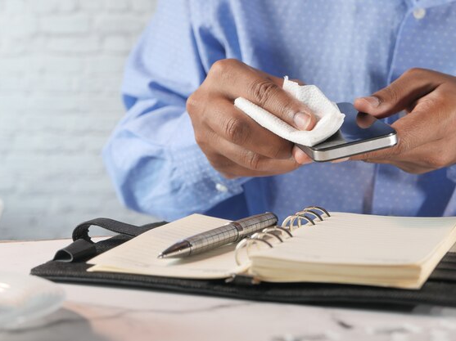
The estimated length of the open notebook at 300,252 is 9 in.
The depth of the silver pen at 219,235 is 28 in.
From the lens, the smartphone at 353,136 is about 28 in away.
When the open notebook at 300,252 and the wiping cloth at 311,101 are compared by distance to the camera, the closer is the open notebook.
